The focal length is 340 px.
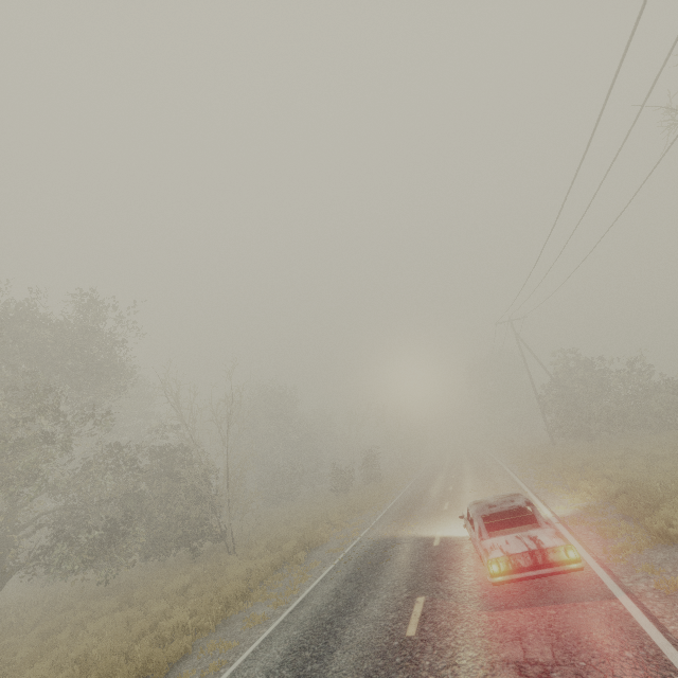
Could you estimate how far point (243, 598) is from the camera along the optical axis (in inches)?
426

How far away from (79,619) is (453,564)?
1327cm

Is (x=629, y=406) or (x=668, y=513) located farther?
(x=629, y=406)

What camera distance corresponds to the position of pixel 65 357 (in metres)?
17.3

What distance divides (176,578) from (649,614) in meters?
16.6

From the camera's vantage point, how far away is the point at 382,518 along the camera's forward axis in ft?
55.7

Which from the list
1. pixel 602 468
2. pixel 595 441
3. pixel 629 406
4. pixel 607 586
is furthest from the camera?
pixel 595 441

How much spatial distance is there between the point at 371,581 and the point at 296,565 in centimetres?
481

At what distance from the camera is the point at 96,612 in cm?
1300

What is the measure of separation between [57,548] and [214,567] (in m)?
6.47

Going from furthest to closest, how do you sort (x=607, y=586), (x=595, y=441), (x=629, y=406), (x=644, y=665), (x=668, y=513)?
1. (x=595, y=441)
2. (x=629, y=406)
3. (x=668, y=513)
4. (x=607, y=586)
5. (x=644, y=665)

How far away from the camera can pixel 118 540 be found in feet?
50.6

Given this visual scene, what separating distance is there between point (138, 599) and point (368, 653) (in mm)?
11632

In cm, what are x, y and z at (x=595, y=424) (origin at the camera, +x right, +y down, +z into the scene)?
(1902, 631, 2509)

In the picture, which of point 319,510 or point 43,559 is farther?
point 319,510

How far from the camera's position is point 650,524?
26.2ft

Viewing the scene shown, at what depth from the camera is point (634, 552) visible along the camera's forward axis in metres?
7.70

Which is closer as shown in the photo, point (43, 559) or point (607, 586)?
point (607, 586)

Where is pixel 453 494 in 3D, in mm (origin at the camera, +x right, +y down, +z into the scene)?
(6156, 8312, 18156)

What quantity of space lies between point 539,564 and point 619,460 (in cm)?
1417

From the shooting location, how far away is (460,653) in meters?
5.30
